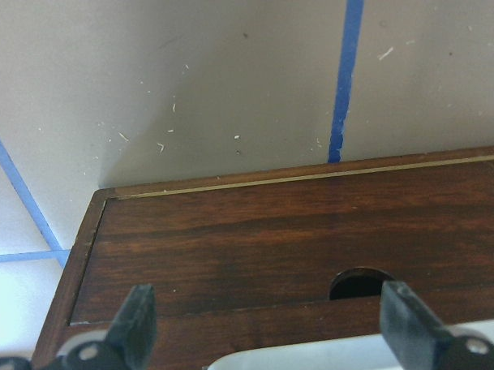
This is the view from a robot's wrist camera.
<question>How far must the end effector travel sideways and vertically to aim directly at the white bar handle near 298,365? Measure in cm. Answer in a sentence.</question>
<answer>Move 1.3 cm to the right and 3.4 cm down to align with the white bar handle near 298,365.</answer>
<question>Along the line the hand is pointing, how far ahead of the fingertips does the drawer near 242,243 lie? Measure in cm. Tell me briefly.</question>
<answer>7.4 cm in the pointing direction.</answer>
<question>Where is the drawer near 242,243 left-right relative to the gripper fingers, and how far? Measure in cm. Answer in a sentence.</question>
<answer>It's 1.2 cm to the left.</answer>
